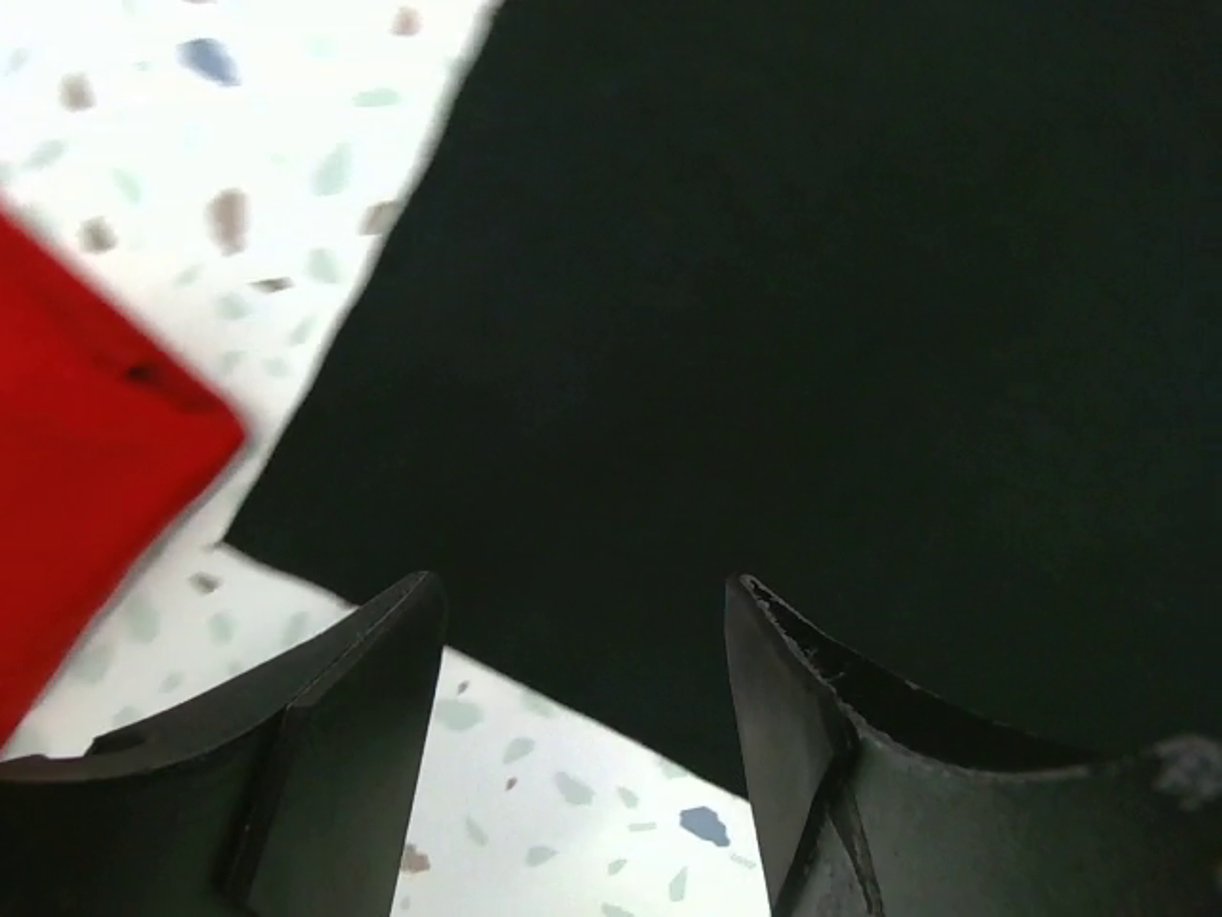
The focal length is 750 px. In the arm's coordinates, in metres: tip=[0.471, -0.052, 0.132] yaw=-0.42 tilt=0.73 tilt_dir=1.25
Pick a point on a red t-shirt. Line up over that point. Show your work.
Red t-shirt: pixel (77, 480)
Going straight down, the gripper lands at: (626, 495)
Offset right in the image ≈ -0.191 m
Offset up in the image ≈ 0.006 m
Image right, in the arm's axes = (cos(yaw), sin(yaw)) = (cos(-0.42), sin(-0.42)) = (0.913, -0.408)
Image up, in the arm's axes = (-sin(yaw), cos(yaw)) = (0.408, 0.913)
Move = offset right × image right + offset up × image up = -0.191 × (0.913, -0.408) + 0.006 × (0.408, 0.913) = (-0.172, 0.083) m
New position = tip + move = (0.471, -0.052) + (-0.172, 0.083) = (0.299, 0.031) m
Length of the move = √((-0.172)² + 0.083²) = 0.191 m
Lined up already (within 0.02 m)? 0.191 ≥ 0.02, so no
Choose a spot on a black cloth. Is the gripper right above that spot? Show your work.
Black cloth: pixel (802, 287)
Going straight down, the gripper lands at: (626, 495)
Offset right in the image ≈ 0.060 m
Offset up in the image ≈ 0.073 m
Image right, in the arm's axes = (cos(yaw), sin(yaw)) = (cos(-0.42), sin(-0.42)) = (0.913, -0.408)
Image up, in the arm's axes = (-sin(yaw), cos(yaw)) = (0.408, 0.913)
Move = offset right × image right + offset up × image up = 0.060 × (0.913, -0.408) + 0.073 × (0.408, 0.913) = (0.085, 0.042) m
New position = tip + move = (0.471, -0.052) + (0.085, 0.042) = (0.556, -0.010) m
Length of the move = √(0.085² + 0.042²) = 0.095 m
Lined up (within 0.02 m)? 0.095 ≥ 0.02, so no
